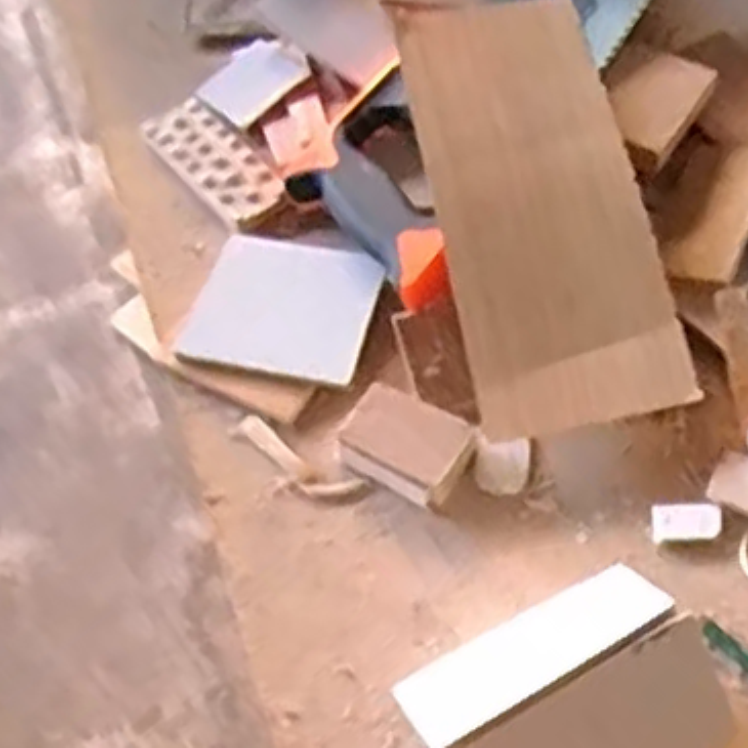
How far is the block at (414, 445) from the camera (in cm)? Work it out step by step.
Edge pixels: (348, 413), (462, 474)
Actual size ≈ 6.0 cm
Size in pixels = √((462 − 348)² + (474 − 413)²) = 129 px
Focal length ≈ 1170 px
Distance = focal length × actual size / size in pixels = 1170 × 6.0 / 129 = 54.4 cm
